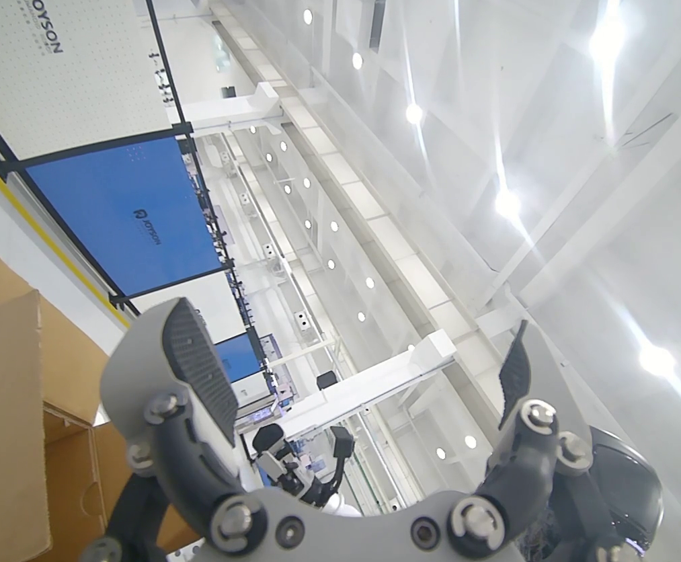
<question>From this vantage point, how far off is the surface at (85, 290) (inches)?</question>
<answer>100.5 in</answer>
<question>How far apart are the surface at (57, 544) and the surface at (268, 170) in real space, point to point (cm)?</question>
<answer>830.3 cm</answer>
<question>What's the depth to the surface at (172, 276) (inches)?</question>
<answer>124.8 in</answer>
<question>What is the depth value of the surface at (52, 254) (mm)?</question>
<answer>2244 mm</answer>
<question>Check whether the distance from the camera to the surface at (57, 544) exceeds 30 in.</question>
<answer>nope</answer>
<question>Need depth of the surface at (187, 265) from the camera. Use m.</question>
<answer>3.169 m</answer>
